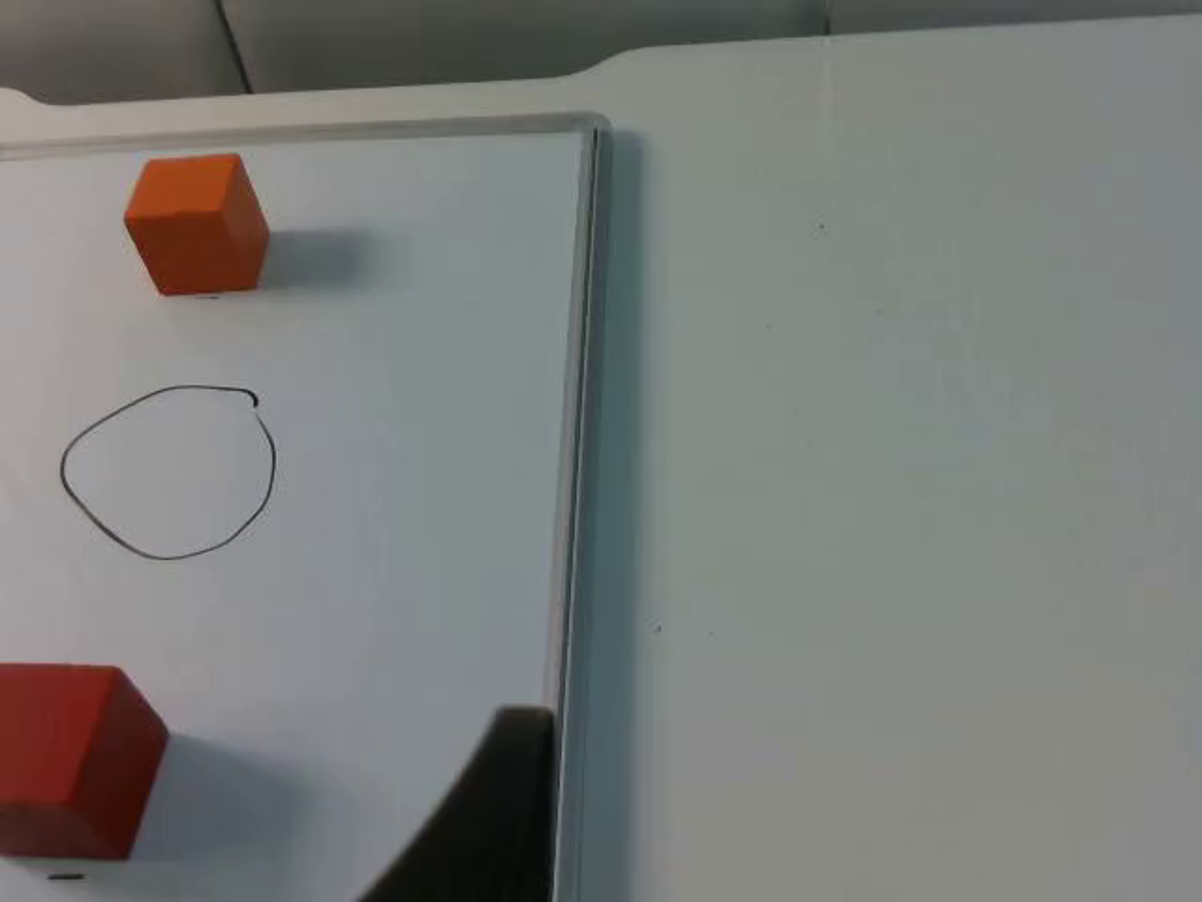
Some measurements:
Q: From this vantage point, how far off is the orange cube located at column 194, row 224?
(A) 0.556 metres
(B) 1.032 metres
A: (A) 0.556 metres
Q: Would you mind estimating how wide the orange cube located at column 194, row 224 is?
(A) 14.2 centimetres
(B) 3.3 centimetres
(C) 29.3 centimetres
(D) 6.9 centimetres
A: (D) 6.9 centimetres
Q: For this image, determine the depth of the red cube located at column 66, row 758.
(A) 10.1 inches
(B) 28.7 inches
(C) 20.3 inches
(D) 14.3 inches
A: (D) 14.3 inches
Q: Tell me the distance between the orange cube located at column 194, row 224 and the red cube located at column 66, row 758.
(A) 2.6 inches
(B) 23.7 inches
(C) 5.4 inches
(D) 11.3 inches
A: (D) 11.3 inches
